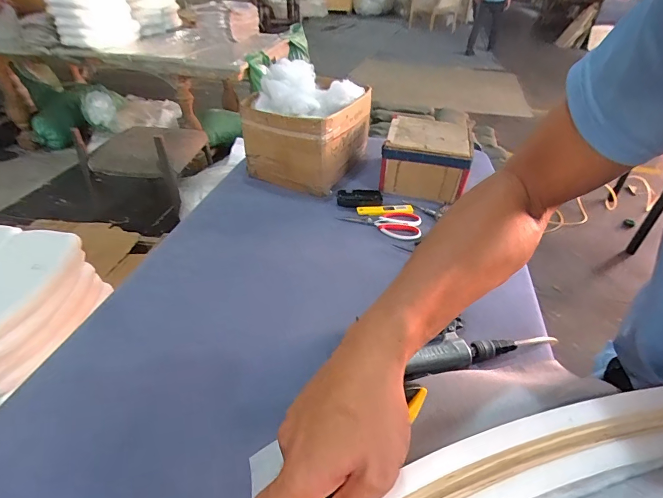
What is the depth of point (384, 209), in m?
0.868
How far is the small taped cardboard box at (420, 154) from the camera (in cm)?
95.3
